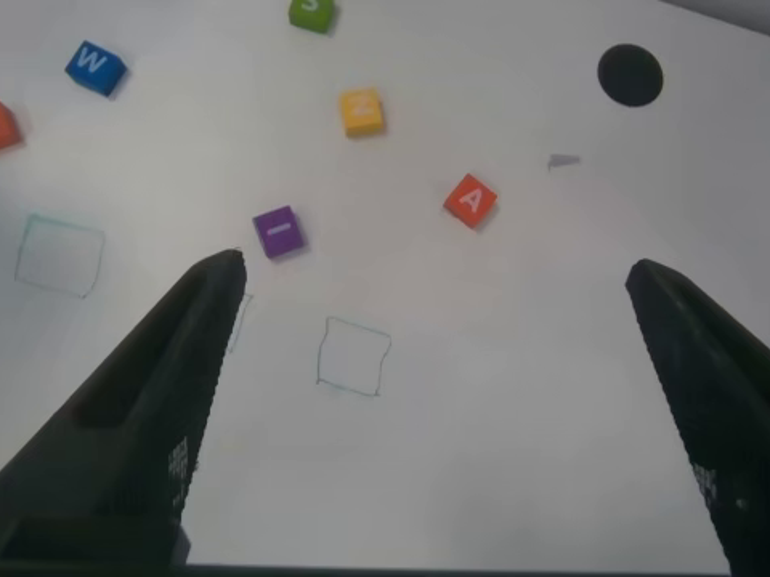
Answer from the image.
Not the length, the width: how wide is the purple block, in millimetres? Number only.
29
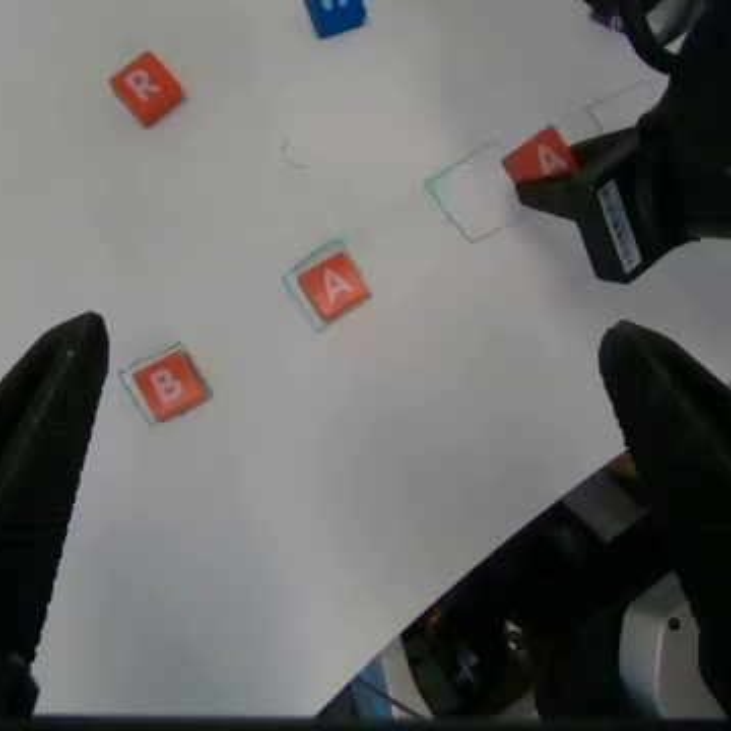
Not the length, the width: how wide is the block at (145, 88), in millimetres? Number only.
31
